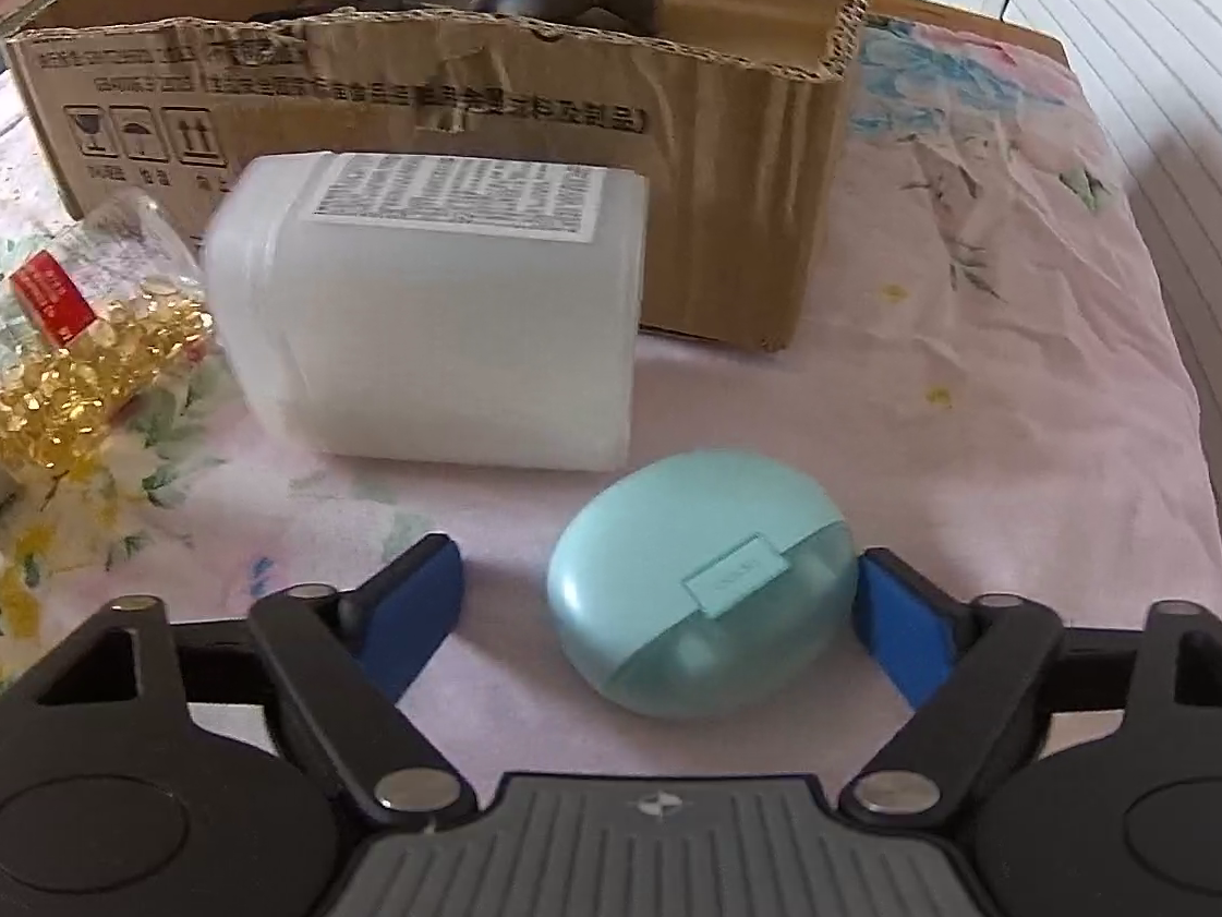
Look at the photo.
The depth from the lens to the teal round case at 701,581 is 13 centimetres.
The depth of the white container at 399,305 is 14 centimetres.
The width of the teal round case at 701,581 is 5 centimetres.
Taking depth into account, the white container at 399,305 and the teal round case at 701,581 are 7 centimetres apart.
